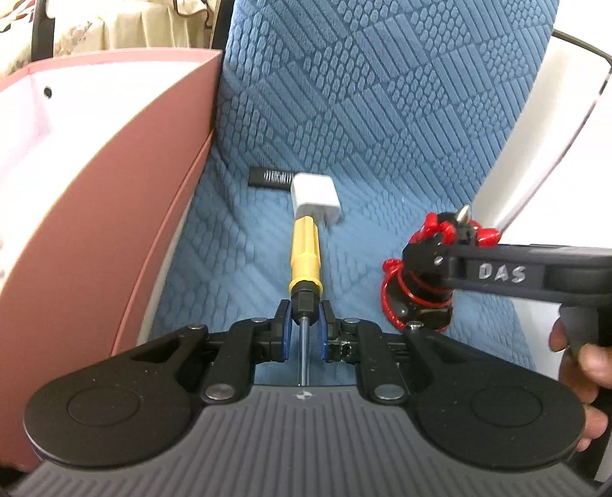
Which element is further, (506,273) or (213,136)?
(213,136)

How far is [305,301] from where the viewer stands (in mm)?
146

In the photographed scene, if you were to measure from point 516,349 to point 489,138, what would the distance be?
0.824 ft

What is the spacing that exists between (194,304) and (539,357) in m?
0.464

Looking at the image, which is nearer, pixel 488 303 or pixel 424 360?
pixel 424 360

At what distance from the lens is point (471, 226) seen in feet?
0.600

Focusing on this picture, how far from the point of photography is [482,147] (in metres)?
0.312

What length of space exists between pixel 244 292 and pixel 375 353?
12.7 cm

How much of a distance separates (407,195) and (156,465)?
0.347 metres

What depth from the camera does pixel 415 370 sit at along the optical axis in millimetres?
81

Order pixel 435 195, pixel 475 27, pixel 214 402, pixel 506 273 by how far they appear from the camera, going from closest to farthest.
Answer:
pixel 214 402, pixel 506 273, pixel 475 27, pixel 435 195

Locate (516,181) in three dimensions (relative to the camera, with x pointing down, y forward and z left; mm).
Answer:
(-110, 404, -344)

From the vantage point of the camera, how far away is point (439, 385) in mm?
61

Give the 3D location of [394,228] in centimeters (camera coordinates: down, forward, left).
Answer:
(-1.7, 28.8, -7.9)

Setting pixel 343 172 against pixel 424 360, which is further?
pixel 343 172

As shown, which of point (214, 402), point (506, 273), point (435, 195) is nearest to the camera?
point (214, 402)

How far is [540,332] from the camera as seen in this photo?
0.330m

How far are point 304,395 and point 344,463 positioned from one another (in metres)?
0.022

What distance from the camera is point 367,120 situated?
0.926ft

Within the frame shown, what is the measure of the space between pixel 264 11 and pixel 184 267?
0.223 metres

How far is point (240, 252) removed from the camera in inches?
8.41

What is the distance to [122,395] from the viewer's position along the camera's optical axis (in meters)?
0.051

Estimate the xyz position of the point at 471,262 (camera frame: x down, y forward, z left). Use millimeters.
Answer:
(9, 144, -85)
